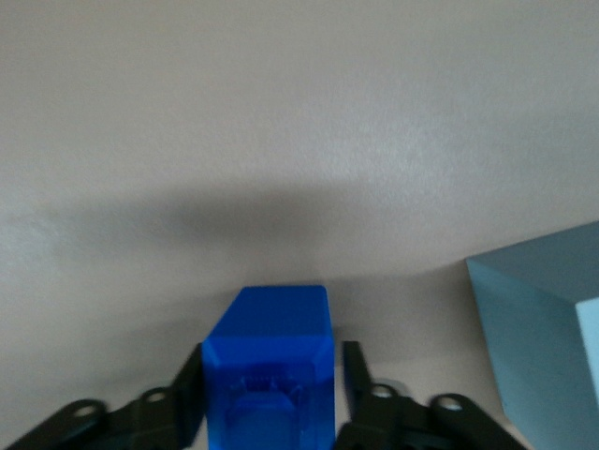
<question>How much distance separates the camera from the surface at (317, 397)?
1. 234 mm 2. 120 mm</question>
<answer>2. 120 mm</answer>
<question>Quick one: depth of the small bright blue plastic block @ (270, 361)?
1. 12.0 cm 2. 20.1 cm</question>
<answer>1. 12.0 cm</answer>
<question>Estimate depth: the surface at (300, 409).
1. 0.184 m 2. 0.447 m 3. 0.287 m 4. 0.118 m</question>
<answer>4. 0.118 m</answer>
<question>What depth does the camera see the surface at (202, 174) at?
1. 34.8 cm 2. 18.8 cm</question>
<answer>2. 18.8 cm</answer>
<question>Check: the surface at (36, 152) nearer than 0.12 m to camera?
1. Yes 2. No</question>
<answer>2. No</answer>
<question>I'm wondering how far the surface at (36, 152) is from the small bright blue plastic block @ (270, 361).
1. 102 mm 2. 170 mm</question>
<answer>2. 170 mm</answer>
